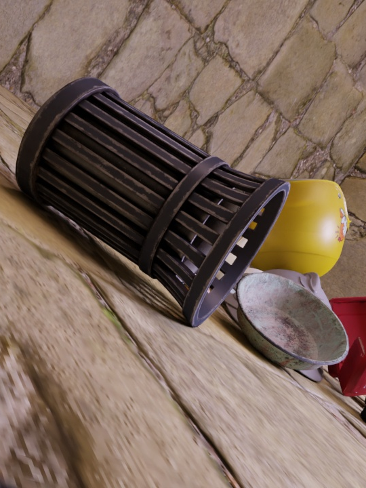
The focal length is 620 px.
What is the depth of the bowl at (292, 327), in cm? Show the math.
Endpoints: (239, 280), (336, 364)
True span ≈ 15.9 cm
Span in pixels = sqrt((336 - 239)^2 + (364 - 280)^2) = 128 px
Depth = focal length * true span / span in pixels = 620 * 15.9 / 128 = 77.0 cm
